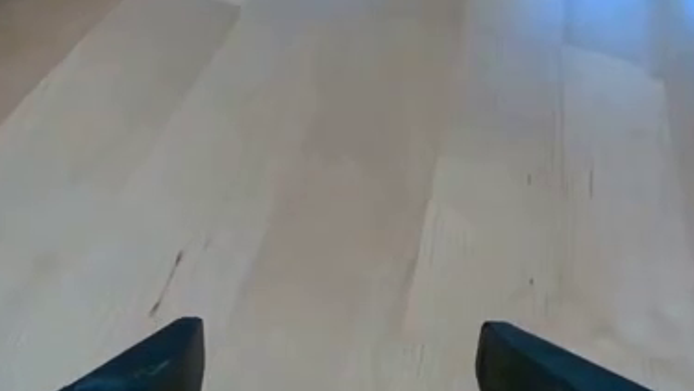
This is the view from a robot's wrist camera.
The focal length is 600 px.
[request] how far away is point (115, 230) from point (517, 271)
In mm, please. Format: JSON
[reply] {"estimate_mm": 126}
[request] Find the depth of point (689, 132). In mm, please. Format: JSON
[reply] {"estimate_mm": 275}
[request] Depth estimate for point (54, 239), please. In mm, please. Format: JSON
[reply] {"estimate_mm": 161}
